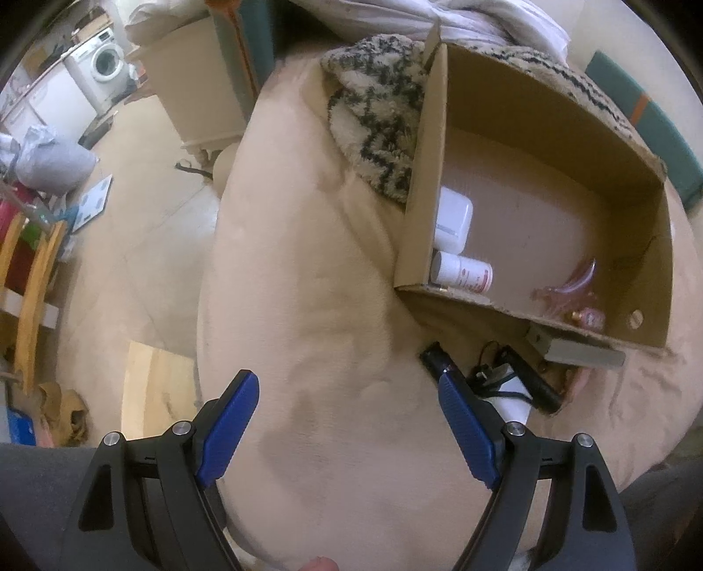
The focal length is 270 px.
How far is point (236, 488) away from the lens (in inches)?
6.51

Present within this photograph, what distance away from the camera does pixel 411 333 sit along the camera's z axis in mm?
204

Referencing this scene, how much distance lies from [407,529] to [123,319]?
0.97m

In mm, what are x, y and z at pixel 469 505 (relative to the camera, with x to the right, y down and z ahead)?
(102, 175, 163)

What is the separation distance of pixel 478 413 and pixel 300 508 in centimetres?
17.0

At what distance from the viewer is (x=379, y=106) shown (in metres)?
0.21

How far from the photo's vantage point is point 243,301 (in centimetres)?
21.3

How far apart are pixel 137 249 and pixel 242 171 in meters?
0.81

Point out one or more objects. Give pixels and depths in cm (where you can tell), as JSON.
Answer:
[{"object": "red label", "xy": [463, 273], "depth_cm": 19.7}, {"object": "white case", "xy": [452, 219], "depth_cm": 20.4}, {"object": "black stick", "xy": [434, 359], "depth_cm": 19.4}, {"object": "grey block", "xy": [579, 351]}, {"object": "box", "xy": [421, 211]}, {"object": "black cord", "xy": [509, 395]}]

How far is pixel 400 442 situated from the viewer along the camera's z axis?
0.18m

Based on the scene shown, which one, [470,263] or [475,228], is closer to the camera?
[470,263]

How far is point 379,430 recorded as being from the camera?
18.3cm

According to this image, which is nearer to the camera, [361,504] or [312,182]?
[361,504]

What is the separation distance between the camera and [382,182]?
0.23m

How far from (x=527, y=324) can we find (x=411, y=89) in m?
0.26

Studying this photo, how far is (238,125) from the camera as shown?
0.64 m

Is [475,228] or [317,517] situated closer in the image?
[317,517]

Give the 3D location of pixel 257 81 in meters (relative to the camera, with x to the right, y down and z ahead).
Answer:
(-0.156, -0.373, 0.335)
